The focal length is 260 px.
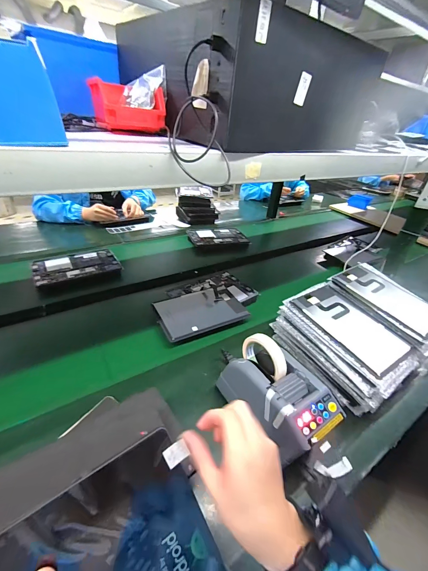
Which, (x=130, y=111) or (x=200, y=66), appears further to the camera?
(x=130, y=111)

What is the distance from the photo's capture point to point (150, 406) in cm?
43.7

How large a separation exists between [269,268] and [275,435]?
2.945 feet

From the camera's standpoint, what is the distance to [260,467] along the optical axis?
257mm

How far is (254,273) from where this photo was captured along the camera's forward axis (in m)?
1.257

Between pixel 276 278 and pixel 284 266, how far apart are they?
68 millimetres

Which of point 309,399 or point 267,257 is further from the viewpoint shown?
point 267,257

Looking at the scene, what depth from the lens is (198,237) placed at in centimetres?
118.5

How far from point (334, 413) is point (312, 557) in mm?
232

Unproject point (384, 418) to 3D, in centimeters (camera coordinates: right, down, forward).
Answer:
(37.5, 29.3, 57.8)

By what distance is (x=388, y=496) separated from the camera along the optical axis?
1025mm

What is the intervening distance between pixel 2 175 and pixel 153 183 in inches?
6.77

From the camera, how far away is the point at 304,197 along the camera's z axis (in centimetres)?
197.8

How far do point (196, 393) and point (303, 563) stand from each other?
358 mm

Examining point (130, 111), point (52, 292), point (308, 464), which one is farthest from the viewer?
point (52, 292)

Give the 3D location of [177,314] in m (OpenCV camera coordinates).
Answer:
(-0.103, 0.081, 0.745)

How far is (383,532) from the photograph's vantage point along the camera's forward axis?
3.287 ft

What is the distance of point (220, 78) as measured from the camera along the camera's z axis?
37.7cm

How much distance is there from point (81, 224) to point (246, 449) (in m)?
1.245

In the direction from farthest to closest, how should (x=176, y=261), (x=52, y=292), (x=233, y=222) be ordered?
(x=233, y=222) → (x=176, y=261) → (x=52, y=292)

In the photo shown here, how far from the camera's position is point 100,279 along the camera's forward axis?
2.825 ft

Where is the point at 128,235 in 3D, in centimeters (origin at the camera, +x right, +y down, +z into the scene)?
(-40.5, -23.7, 125.1)

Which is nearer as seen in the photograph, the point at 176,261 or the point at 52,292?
the point at 52,292
